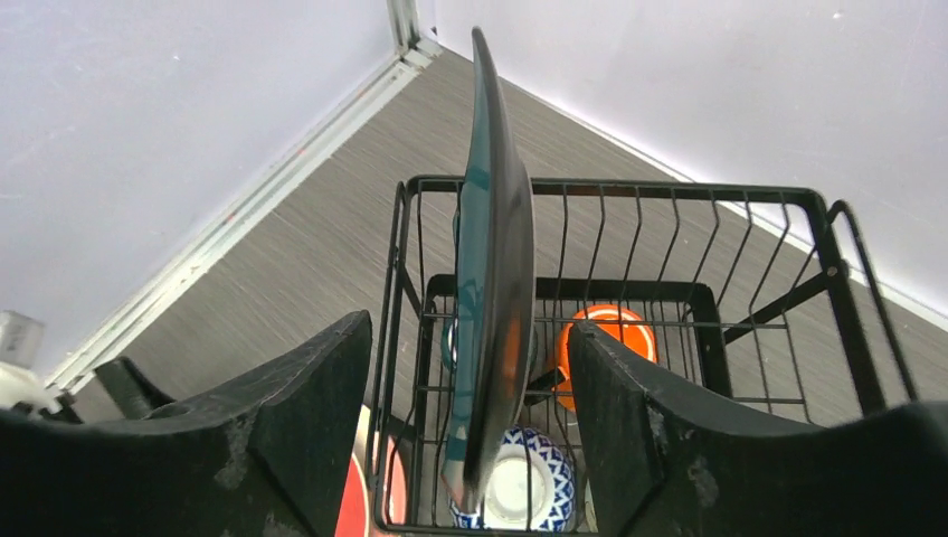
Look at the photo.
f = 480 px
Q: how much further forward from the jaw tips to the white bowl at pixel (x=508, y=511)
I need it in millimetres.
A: 13 mm.
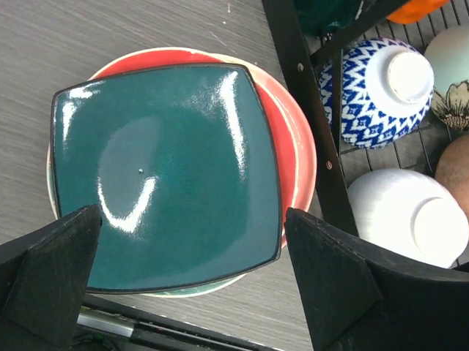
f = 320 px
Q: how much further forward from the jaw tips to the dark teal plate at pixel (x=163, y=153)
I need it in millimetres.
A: 102 mm.
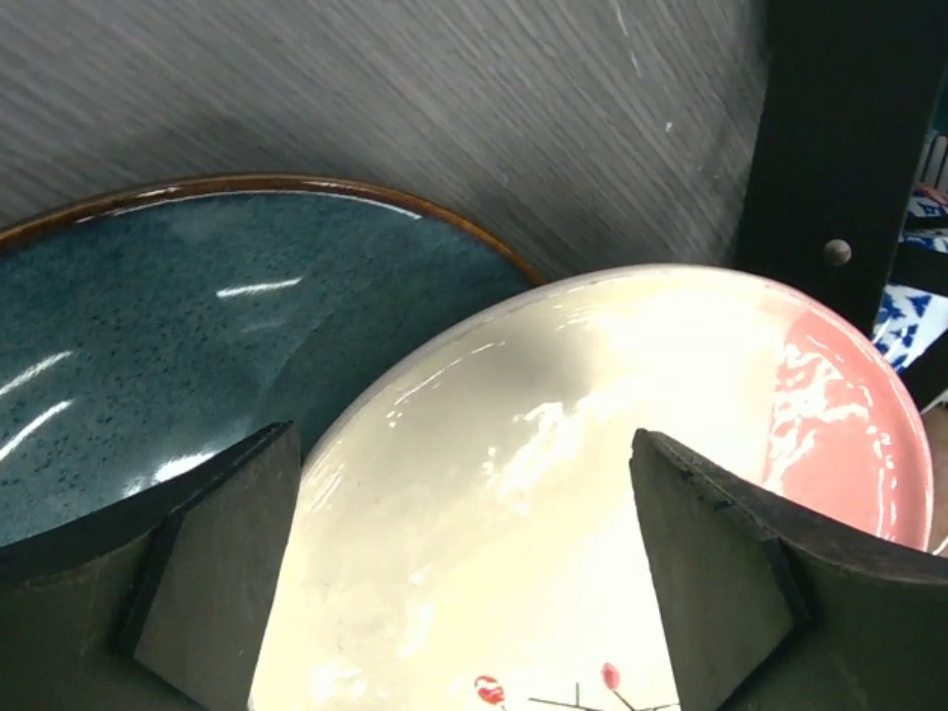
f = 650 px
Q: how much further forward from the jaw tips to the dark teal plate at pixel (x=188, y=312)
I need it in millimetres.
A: 9 mm.
